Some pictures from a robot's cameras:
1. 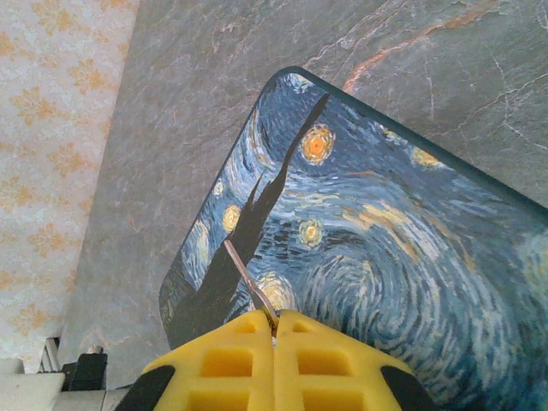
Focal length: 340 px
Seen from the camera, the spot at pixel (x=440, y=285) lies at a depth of 6.9 centimetres.
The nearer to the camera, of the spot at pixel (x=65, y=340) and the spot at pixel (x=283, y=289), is the spot at pixel (x=283, y=289).
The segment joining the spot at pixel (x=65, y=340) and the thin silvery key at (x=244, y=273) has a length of 54.8 centimetres.
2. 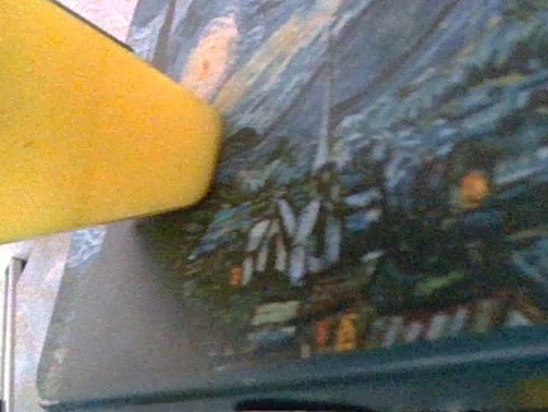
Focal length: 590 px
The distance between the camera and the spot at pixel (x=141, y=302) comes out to 9.8 centimetres.
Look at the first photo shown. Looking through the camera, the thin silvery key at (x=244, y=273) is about 11.6 centimetres away.
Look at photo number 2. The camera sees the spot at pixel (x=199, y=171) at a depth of 9.2 centimetres.
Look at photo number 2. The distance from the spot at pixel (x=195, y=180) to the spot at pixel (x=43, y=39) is 3.1 centimetres.
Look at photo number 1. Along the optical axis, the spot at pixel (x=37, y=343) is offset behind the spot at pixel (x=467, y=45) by 43.9 centimetres.
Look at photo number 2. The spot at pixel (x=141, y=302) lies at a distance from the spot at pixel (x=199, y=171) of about 2.5 centimetres.
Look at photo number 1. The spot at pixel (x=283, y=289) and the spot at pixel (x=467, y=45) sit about 13.7 centimetres from each other.
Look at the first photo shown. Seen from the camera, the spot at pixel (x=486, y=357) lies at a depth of 6.2 centimetres.
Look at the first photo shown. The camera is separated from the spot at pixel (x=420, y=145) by 7.7 centimetres.
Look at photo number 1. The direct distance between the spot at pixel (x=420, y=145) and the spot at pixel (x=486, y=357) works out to 4.5 centimetres.
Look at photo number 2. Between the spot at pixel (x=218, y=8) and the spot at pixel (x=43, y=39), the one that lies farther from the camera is the spot at pixel (x=218, y=8).
